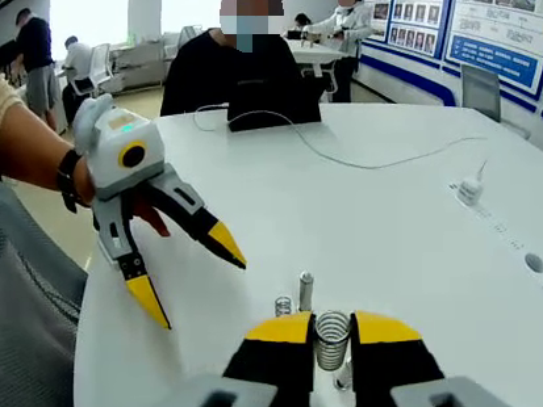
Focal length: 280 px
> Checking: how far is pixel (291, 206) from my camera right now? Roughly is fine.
40 cm.
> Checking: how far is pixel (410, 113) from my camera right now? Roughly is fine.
76 cm.
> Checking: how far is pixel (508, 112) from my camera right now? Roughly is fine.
154 cm.
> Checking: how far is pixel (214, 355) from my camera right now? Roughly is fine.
23 cm.
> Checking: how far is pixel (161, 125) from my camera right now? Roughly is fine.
68 cm.
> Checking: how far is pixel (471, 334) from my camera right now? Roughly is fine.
21 cm.
